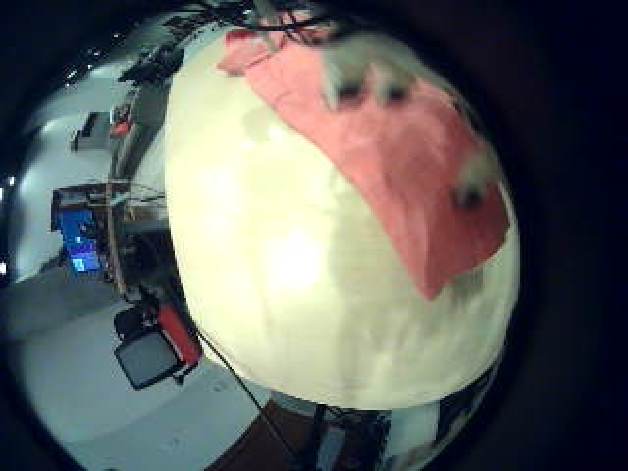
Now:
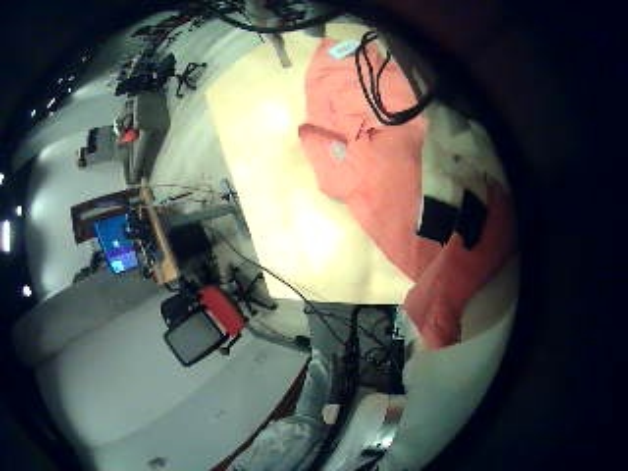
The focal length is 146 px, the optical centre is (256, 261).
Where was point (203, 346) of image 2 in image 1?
[155, 370]
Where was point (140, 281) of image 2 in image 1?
[100, 285]
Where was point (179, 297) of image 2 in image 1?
[133, 311]
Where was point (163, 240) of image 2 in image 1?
[114, 246]
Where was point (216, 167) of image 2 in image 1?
hidden
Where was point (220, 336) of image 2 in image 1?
[176, 361]
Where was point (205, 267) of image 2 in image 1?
[172, 280]
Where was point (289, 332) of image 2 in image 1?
hidden
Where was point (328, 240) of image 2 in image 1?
[291, 312]
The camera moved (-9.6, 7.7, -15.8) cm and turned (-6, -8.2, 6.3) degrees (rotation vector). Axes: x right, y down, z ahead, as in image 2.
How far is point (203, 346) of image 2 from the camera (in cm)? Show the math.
In image 1: (155, 370)
Lens distortion: too large to triangulate
Estimated depth ≈ 129.1 cm
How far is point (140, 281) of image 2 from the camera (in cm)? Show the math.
In image 1: (100, 285)
Lens distortion: too large to triangulate
Estimated depth ≈ 191.1 cm
